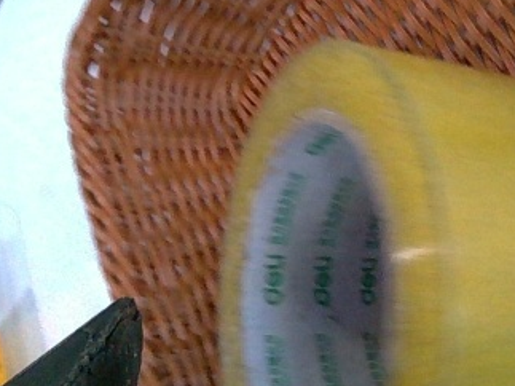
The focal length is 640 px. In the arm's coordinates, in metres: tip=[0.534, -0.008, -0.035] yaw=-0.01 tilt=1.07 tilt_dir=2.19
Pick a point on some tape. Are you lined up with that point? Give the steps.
Tape: pixel (448, 299)
Spot straight below the gripper: (402, 318)
Offset right in the picture: about 0.010 m
Offset up in the picture: about 0.003 m
Picture right, in the arm's axes = (cos(yaw), sin(yaw)) = (cos(-0.01), sin(-0.01)) = (1.000, -0.010)
Picture up, in the arm's axes = (-sin(yaw), cos(yaw)) = (0.010, 1.000)
Move = offset right * picture right + offset up * picture up = 0.010 * (1.000, -0.010) + 0.003 * (0.010, 1.000) = (0.010, 0.003) m
New position = tip + move = (0.534, -0.008) + (0.010, 0.003) = (0.544, -0.005) m
Distance to move = sqrt(0.010^2 + 0.003^2) = 0.010 m
Lined up (within 0.02 m)? 0.010 < 0.02, so yes
